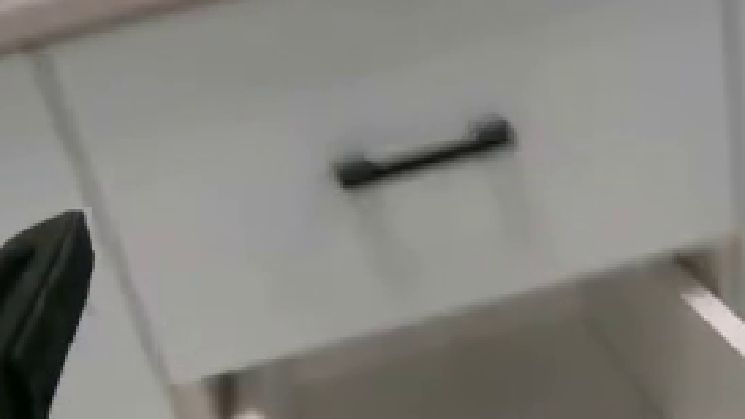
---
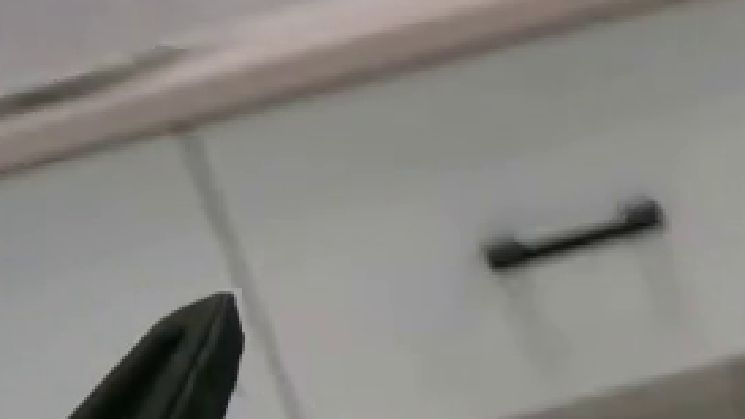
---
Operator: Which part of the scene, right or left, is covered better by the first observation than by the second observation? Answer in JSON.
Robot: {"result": "right"}
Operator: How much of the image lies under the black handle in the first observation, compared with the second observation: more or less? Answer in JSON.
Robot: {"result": "more"}
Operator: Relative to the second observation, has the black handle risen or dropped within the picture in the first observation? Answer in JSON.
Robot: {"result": "risen"}
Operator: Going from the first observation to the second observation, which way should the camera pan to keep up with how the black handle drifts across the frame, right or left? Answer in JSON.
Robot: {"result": "right"}
